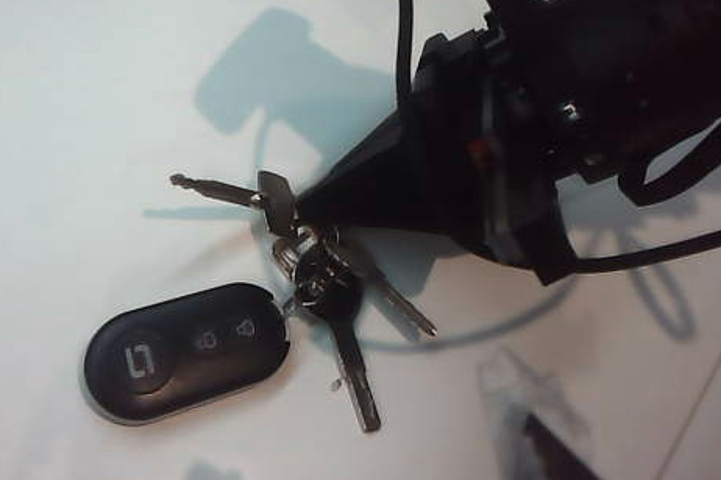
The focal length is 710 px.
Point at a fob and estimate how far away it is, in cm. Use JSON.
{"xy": [163, 359], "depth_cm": 22.9}
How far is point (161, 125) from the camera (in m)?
0.29
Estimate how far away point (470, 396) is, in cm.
26.6
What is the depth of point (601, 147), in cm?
18.8
